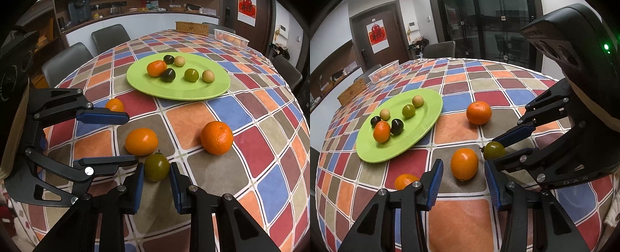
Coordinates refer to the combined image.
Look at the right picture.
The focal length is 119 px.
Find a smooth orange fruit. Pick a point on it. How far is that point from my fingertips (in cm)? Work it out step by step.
Where the fingertips would meet: pixel (463, 162), depth ≈ 13.1 cm
Smooth orange fruit: pixel (464, 164), depth ≈ 12.2 cm
Ahead = object depth - fingertip depth = 12.2 - 13.1 = -0.9 cm
Right of the fingertips ≈ 0.1 cm
Down from the fingertips ≈ -0.1 cm
Total distance = √(ahead² + right² + down²) = √((-0.9)² + 0.1² + (-0.1)²) = 0.9 cm
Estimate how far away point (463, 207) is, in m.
0.112
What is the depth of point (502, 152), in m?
0.128
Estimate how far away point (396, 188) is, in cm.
11.0
